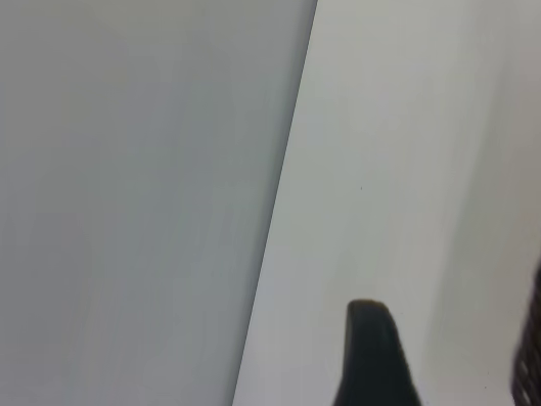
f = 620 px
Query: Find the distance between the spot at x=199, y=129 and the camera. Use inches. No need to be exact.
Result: 25 in
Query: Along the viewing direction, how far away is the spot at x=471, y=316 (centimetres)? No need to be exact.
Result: 53 cm
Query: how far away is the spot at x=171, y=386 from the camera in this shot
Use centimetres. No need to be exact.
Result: 69 cm
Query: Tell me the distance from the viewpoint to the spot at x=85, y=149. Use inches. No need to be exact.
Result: 22 in
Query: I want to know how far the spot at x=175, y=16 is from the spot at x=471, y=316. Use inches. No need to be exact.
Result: 15 in
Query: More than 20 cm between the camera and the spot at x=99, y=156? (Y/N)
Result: Y
